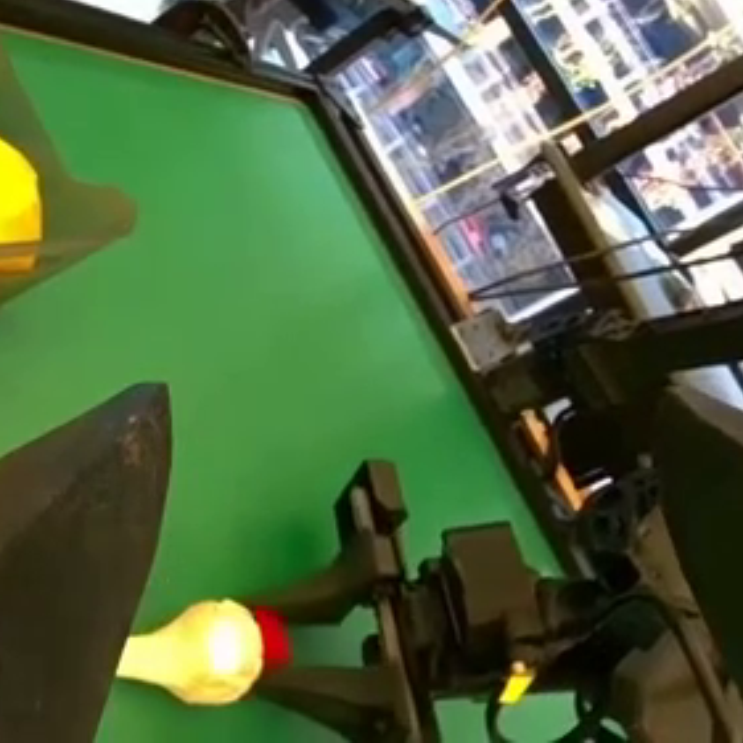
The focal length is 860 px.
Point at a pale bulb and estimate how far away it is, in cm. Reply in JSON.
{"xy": [196, 659], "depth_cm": 33.9}
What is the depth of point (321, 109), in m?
0.852
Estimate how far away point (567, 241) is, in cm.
112.2
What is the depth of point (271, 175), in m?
0.696
